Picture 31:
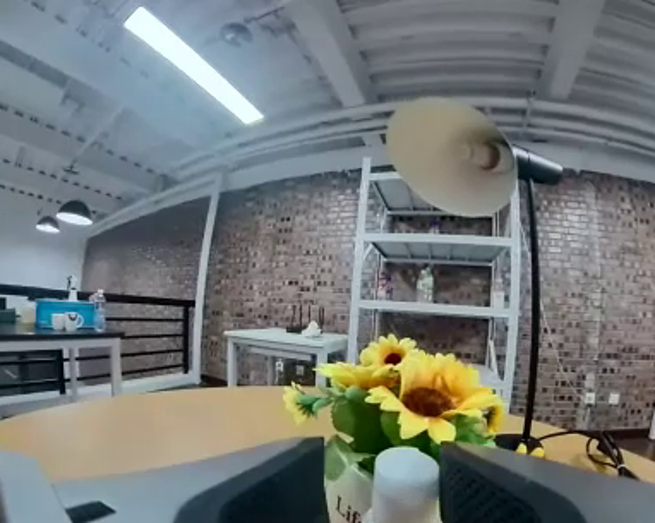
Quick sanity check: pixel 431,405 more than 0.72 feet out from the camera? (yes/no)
No

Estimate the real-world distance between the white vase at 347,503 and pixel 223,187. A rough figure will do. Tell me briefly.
13 feet or so.

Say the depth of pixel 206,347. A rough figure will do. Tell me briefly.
I'd say 10 feet.

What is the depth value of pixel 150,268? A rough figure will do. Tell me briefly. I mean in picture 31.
I'd estimate 13 feet.

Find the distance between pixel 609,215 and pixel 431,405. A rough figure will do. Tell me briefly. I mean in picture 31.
roughly 9 feet

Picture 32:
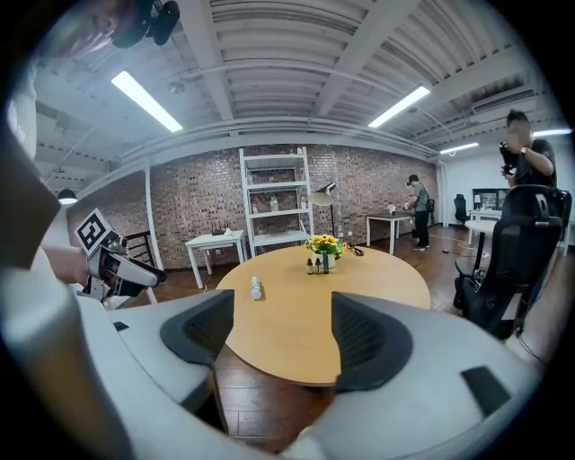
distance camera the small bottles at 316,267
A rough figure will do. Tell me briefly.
Around 2 feet.

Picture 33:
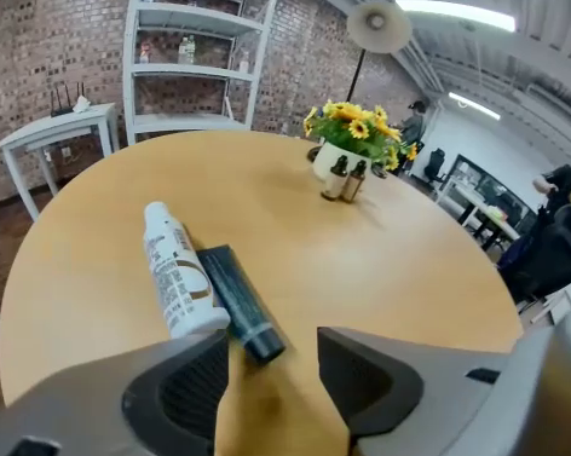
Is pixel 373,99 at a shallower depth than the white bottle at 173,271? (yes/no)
No

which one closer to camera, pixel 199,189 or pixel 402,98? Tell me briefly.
Pixel 199,189, I think.

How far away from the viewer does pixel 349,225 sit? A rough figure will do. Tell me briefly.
Estimated at 1 foot.

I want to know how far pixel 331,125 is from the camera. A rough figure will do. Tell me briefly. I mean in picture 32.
The depth is 7 feet.

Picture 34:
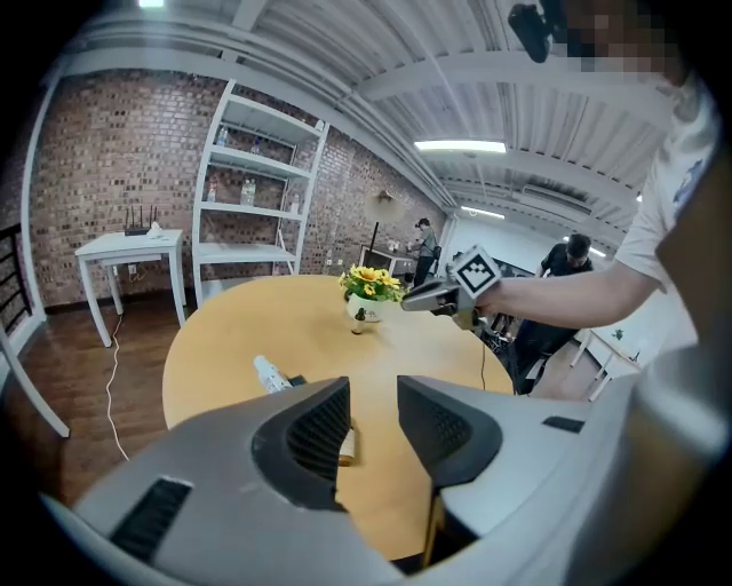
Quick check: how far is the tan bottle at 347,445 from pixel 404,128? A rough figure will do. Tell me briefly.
Estimated: 13 feet.

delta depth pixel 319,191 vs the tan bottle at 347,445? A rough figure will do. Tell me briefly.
7 feet, approximately.

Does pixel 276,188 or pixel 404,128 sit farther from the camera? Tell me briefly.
It's pixel 404,128.

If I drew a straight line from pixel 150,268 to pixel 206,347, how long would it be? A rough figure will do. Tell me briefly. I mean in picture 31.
The distance is about 6 feet.

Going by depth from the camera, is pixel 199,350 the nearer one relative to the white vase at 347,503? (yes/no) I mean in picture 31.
No

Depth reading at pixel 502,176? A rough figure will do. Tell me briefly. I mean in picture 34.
The depth is 9 feet.

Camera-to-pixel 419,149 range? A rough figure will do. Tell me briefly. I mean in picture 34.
9 feet.

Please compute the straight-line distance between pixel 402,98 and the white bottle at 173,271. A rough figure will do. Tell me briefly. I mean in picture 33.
Best guess: 17 feet.

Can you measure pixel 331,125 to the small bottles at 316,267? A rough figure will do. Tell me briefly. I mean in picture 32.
Looks like 9 feet.

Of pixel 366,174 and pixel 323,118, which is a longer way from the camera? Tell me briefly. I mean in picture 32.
Pixel 366,174 is further.

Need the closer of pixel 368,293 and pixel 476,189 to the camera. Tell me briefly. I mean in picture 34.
Pixel 368,293, it seems.

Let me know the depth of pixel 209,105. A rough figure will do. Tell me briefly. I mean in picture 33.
Roughly 6 feet from the viewpoint.

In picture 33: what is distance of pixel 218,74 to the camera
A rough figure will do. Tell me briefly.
Close to 4 feet.

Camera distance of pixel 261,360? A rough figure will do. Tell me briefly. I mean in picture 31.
That's 9 feet.

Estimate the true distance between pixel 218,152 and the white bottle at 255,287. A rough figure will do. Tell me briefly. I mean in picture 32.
Best guess: 9 feet.

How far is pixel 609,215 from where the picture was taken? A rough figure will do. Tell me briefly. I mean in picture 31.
It's roughly 5 feet from the lens.

